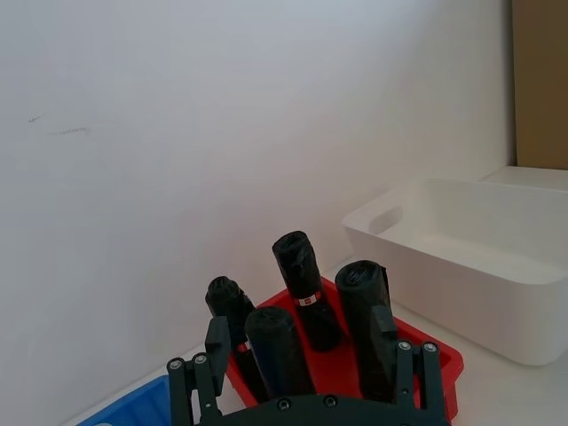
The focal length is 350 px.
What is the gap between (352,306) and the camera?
0.987 feet

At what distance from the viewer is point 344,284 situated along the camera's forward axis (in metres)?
0.306

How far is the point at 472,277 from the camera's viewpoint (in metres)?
0.349

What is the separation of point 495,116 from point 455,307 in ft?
1.901

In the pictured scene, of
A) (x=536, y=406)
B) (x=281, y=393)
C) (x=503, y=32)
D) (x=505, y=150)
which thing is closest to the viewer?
(x=281, y=393)

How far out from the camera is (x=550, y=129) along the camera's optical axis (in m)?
0.718

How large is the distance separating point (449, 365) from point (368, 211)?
29.9 centimetres

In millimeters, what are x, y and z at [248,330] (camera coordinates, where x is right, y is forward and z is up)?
(-30, 281, -98)

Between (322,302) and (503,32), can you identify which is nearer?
(322,302)

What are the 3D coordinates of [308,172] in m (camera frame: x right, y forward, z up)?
(0.037, 0.580, 0.060)

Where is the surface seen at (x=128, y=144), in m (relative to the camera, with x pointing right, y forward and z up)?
(-0.202, 0.446, 0.083)

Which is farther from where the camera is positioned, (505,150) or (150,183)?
(505,150)

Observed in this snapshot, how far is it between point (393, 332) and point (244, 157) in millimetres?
403

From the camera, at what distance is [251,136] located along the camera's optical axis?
0.523 metres

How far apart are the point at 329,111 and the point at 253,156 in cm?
15.5

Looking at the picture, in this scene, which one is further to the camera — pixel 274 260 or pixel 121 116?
pixel 274 260

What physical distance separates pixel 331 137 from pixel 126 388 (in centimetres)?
49.4

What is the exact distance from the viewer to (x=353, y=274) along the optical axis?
1.037 ft

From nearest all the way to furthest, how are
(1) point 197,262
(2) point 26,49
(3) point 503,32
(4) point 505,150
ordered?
(2) point 26,49 → (1) point 197,262 → (3) point 503,32 → (4) point 505,150

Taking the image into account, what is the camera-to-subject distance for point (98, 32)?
411 millimetres

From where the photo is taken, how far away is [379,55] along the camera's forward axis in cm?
60.5

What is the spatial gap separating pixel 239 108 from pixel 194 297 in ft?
0.943

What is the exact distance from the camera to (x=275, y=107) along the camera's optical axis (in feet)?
1.749
